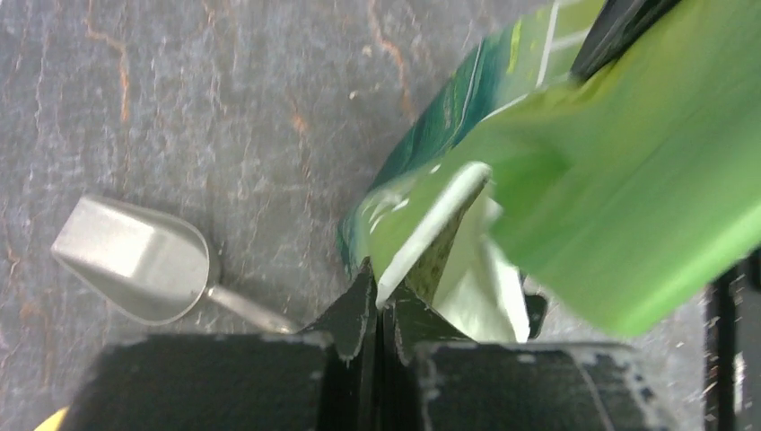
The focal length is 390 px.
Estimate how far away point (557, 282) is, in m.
0.094
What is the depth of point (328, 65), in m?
0.369
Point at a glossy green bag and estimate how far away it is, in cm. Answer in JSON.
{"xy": [614, 195], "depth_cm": 8.5}
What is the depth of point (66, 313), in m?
0.332
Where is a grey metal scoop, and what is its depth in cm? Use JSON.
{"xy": [133, 250], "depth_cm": 32.5}
